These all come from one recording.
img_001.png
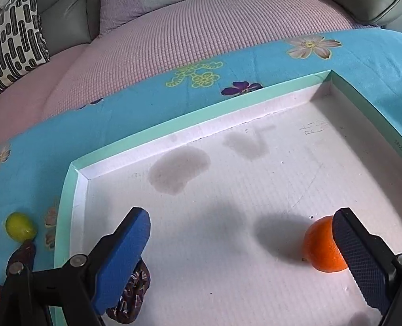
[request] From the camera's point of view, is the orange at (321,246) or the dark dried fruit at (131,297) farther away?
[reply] the dark dried fruit
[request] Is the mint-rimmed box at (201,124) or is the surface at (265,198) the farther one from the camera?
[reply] the mint-rimmed box at (201,124)
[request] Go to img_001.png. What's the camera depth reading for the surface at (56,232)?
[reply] 18.7 cm
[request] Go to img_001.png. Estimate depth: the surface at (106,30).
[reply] 62.8 cm
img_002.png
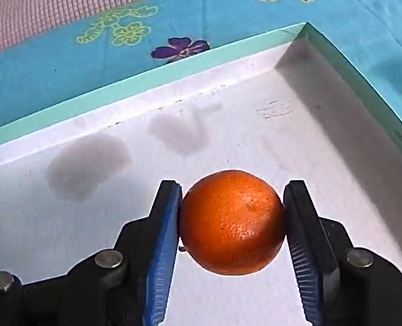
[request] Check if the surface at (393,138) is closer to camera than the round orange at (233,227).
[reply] no
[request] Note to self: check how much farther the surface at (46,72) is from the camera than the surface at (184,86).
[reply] 6.0 cm
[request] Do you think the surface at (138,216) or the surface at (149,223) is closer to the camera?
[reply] the surface at (149,223)
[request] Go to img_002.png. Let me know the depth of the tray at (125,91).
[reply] 23.3 cm
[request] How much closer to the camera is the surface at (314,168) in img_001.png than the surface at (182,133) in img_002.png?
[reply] 5.4 cm
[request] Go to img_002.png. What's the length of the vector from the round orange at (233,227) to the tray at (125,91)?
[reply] 15.3 cm
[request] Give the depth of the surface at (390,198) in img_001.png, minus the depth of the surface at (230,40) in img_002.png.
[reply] -13.7 cm
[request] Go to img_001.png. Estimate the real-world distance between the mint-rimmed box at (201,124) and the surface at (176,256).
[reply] 12.3 cm
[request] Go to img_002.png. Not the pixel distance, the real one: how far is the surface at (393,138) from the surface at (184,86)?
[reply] 14.0 cm
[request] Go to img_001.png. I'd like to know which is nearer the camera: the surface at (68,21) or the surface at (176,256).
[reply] the surface at (176,256)
